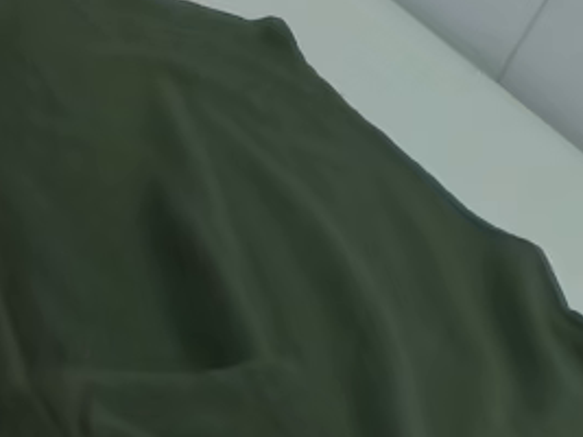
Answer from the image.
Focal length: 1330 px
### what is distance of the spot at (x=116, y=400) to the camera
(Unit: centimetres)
32.4 centimetres

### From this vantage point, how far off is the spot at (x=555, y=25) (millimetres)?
1105 millimetres

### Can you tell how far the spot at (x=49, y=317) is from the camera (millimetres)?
417 millimetres

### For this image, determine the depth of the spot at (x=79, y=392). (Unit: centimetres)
31.6 centimetres

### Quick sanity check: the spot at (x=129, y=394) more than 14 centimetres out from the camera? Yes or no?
yes

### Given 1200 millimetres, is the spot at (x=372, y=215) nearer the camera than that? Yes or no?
yes

